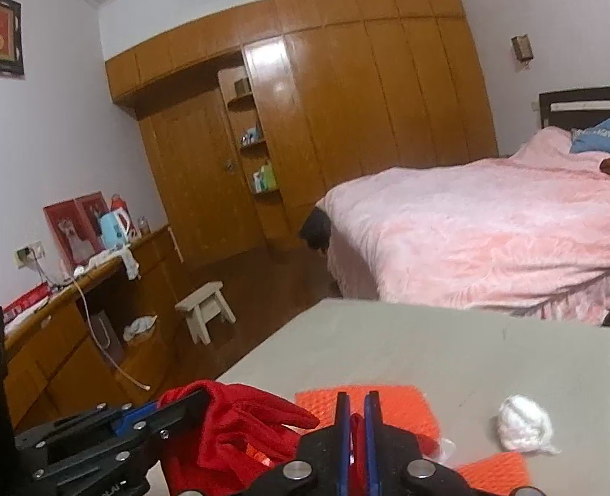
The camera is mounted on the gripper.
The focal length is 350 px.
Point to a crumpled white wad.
x=523, y=425
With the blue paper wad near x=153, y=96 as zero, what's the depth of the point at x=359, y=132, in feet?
I can't find the blue paper wad in this picture.
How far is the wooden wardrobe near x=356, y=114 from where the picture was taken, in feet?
I'd estimate 10 ft.
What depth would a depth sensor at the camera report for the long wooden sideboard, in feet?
I'd say 4 ft.
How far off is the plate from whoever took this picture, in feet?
I'd need a view that shows the plate, and this one doesn't.
